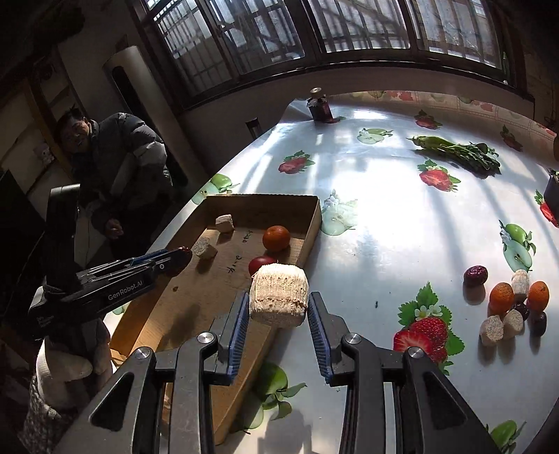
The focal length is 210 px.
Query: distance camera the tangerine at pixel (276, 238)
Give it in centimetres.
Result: 25.0 centimeters
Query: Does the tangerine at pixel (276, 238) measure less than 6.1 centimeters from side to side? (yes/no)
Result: yes
